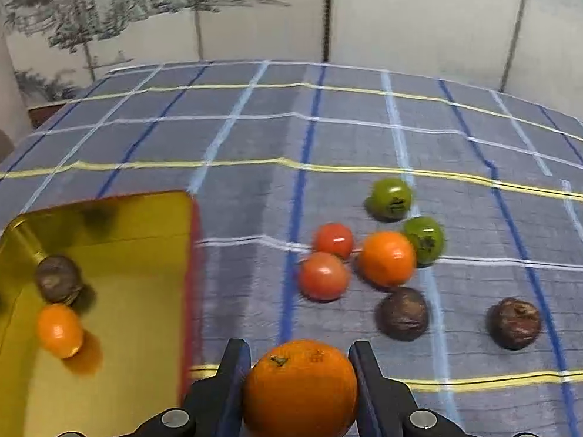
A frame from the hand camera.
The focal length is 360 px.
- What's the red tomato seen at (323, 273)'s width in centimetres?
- approx. 3.3 centimeters
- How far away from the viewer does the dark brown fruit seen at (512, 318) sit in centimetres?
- approx. 21.5 centimeters
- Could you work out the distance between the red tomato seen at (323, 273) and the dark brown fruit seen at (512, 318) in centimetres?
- approx. 13.6 centimeters
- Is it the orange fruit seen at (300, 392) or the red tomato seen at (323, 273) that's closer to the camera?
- the orange fruit
